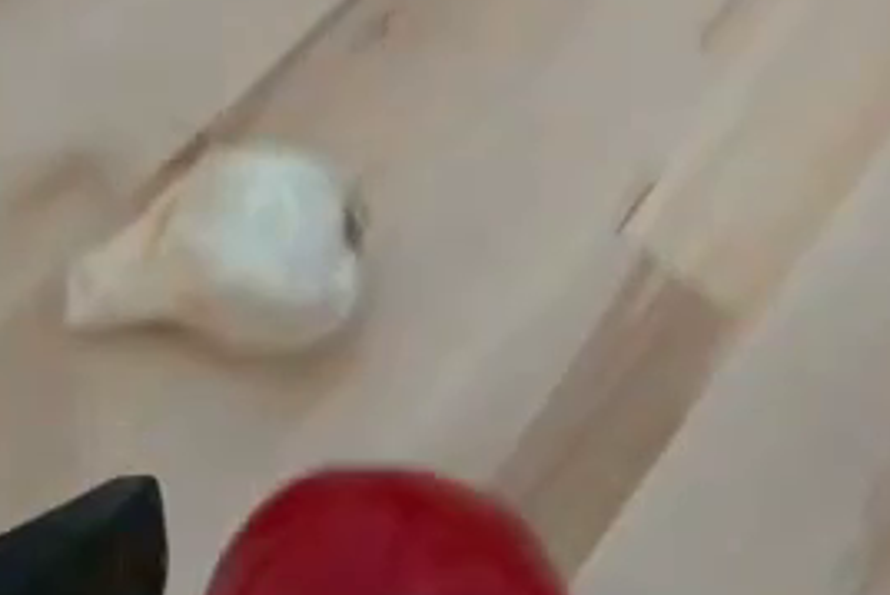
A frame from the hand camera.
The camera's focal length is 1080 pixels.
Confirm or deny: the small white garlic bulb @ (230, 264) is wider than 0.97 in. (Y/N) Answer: Y
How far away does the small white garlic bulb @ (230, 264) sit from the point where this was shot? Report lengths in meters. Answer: 0.214 m
